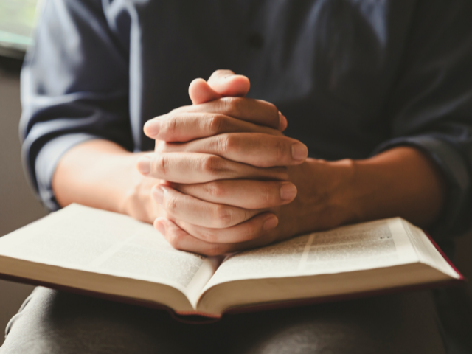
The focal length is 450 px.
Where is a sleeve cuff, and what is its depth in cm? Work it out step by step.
Position in the image: (453, 178)
Edges: (421, 136), (466, 230)
Span in pixels = √((466 − 421)² + (230 − 136)²) = 104 px
Real span ≈ 8.5 cm
Depth = focal length × real span / span in pixels = 450 × 8.5 / 104 = 36.8 cm
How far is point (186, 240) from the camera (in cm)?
29.1
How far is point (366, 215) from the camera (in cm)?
35.3
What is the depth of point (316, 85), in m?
0.412
